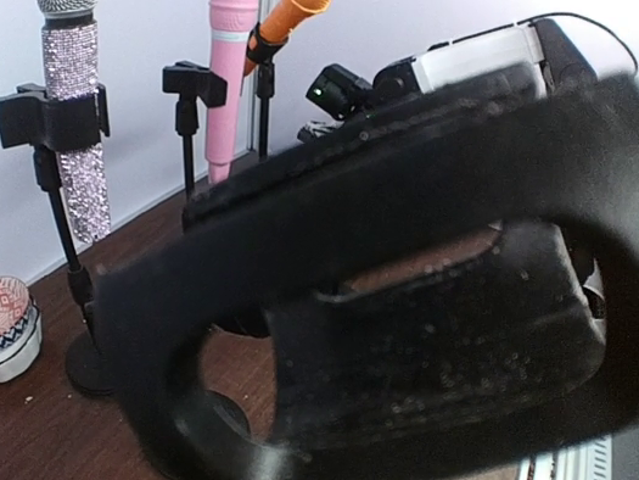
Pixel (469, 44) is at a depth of 19.0 inches.
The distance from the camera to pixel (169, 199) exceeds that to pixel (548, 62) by 13.7 inches.
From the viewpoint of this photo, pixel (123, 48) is 22.7 inches away.
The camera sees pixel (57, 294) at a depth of 20.5 inches.
